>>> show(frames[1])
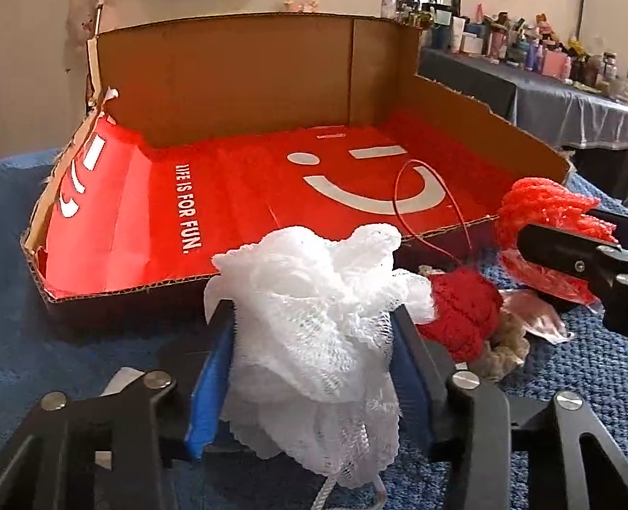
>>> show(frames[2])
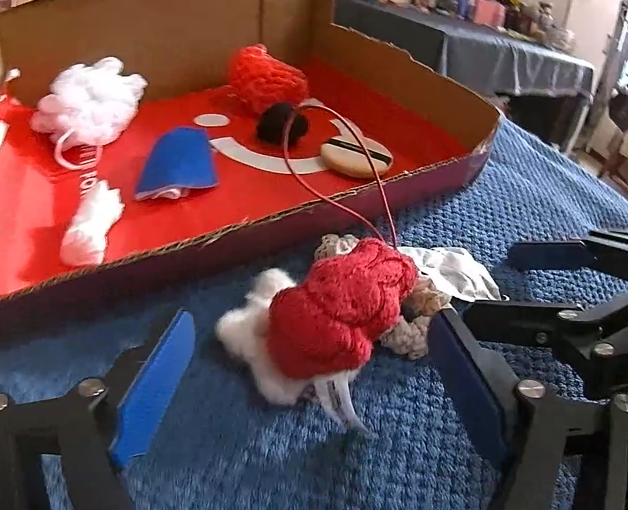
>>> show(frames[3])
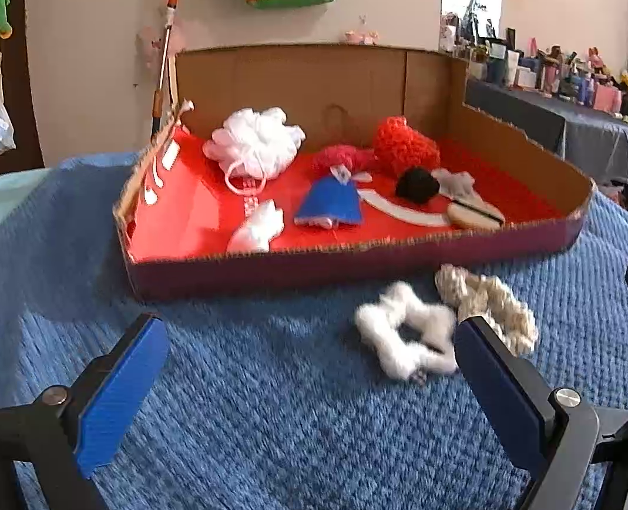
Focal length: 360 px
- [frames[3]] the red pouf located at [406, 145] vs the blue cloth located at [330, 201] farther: The red pouf
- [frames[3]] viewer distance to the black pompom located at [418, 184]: 32.2 centimeters
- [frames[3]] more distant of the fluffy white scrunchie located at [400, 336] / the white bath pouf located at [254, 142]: The white bath pouf
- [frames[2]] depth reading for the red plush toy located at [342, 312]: 13.4 centimeters
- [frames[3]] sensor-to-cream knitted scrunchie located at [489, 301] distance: 20.7 centimeters
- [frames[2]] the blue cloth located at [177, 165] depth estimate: 22.2 centimeters
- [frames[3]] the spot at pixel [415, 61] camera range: 39.6 centimeters
